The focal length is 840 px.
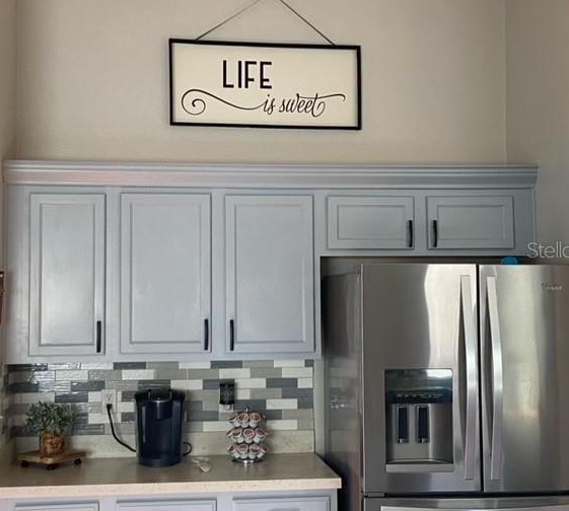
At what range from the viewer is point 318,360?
12.8 ft

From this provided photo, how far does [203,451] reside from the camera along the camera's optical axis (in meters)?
3.85

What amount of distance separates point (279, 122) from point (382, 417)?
1.56 metres

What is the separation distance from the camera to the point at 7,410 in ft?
12.1

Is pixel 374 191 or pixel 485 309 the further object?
pixel 374 191

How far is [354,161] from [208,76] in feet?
2.59

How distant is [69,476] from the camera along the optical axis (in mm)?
3414

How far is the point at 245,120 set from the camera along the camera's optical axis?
392 cm

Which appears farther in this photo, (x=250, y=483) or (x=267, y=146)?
(x=267, y=146)

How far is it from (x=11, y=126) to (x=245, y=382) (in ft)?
5.11

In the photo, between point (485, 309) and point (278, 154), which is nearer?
point (485, 309)

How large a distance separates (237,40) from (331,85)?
1.60ft

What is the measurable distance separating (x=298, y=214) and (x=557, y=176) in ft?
3.57

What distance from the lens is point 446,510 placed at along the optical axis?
9.70ft

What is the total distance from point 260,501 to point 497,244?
1499 mm

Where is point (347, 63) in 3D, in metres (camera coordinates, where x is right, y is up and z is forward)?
(0.30, 0.91, 3.99)

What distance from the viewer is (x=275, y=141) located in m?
3.95

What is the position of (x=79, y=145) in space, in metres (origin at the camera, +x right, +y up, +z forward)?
(-0.93, 0.50, 3.84)

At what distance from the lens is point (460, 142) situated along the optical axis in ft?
13.3

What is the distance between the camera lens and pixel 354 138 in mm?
4003

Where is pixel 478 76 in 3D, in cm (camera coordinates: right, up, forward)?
(94, 87, 406)
